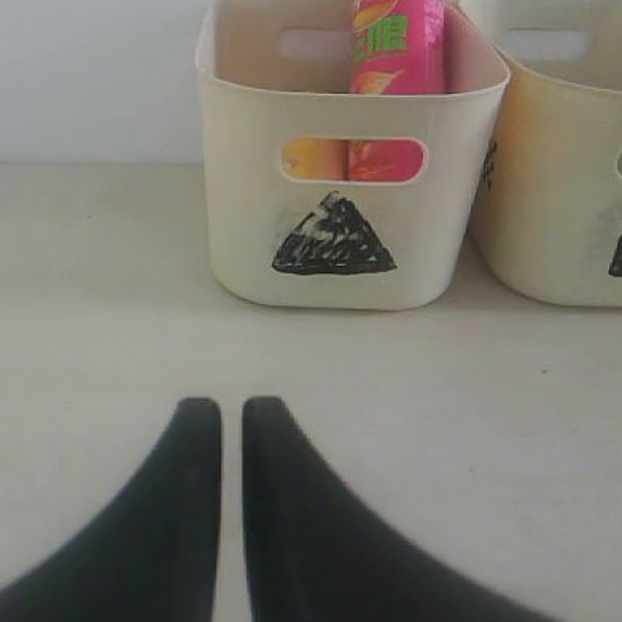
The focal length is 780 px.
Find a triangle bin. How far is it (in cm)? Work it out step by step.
Location: (241, 228)
Edge pixels: (202, 151), (485, 151)
Apparent size = 485 − 202 = 283 px
Actual size ≈ 16.1 cm
Depth = focal length × actual size / apparent size = 780 × 16.1 / 283 = 44.4 cm
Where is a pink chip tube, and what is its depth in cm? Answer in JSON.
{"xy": [398, 24], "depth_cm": 54.1}
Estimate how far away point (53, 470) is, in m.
0.383
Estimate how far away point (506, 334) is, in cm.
48.4
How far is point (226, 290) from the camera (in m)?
0.526
